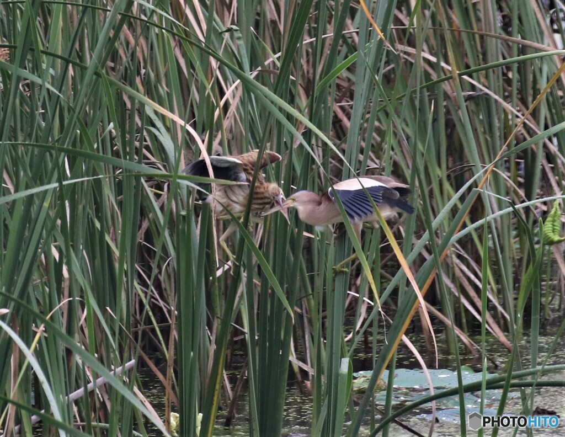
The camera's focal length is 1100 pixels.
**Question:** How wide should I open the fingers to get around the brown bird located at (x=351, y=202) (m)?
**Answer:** 0.11

